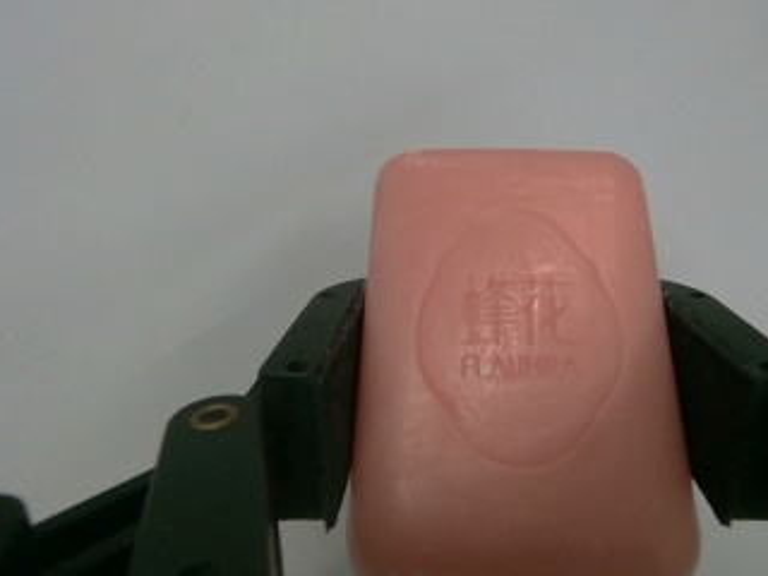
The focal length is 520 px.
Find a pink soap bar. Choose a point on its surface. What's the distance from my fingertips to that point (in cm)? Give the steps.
Where the fingertips would meet: pixel (495, 322), depth: about 11.4 cm
Pink soap bar: pixel (519, 361), depth: about 7.2 cm
Forward = object depth - fingertip depth = 7.2 - 11.4 = -4.2 cm
Right of the fingertips: about 0.0 cm
Down from the fingertips: about 0.3 cm
Straight-line distance = sqrt(forward^2 + right^2 + down^2) = sqrt((-4.2)^2 + 0.0^2 + 0.3^2) = 4.2 cm
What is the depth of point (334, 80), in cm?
19.1
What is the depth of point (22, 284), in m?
0.152
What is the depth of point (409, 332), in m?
0.074
